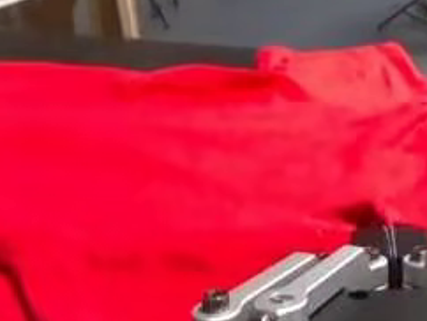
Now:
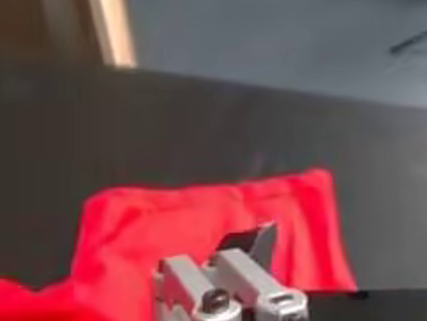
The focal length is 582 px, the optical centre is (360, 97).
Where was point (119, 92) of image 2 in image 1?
[183, 57]
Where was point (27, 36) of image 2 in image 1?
hidden
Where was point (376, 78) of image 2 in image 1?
hidden
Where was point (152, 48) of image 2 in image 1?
hidden
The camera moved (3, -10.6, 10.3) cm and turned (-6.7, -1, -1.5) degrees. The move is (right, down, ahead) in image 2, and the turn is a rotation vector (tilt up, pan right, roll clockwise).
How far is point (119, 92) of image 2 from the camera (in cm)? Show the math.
Same point in image 1: (183, 57)
Lens distortion: small
With the camera's turn undone = (183, 57) rotated by (6.7, 1, 1.5) degrees = (193, -16)
Shift in y = -16 − 92 = -108 px
Pixels from centre = -16 − 97 = -113 px
Depth = (focal length × move down − pixels from centre × move ahead) ÷ shift = (582 × (-10.6) − (-113) × 10.3) ÷ (-108) = (-6169.2 − (-1163.9)) ÷ (-108) = -5005.3 ÷ (-108) = 46.3 cm
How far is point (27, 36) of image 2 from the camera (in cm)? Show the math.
Same point in image 1: hidden, so can't triangulate
Depth ≈ 116.3 cm
